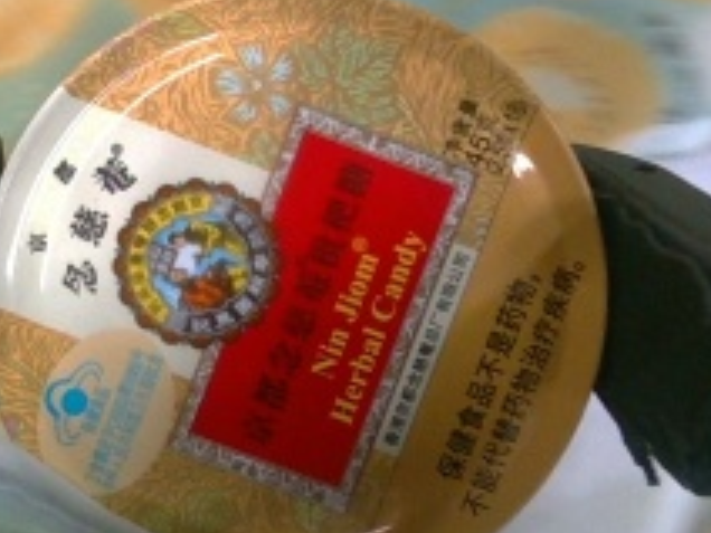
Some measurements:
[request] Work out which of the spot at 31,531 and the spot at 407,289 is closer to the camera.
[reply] spot at 407,289
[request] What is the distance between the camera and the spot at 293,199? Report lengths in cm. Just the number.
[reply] 7.3
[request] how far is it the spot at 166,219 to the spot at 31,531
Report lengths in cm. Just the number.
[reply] 10.7
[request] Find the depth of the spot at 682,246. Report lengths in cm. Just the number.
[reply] 7.6
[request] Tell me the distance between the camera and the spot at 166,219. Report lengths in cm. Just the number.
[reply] 7.1
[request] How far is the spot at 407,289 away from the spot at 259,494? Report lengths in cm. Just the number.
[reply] 2.6
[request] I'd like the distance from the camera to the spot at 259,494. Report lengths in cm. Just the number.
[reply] 7.5
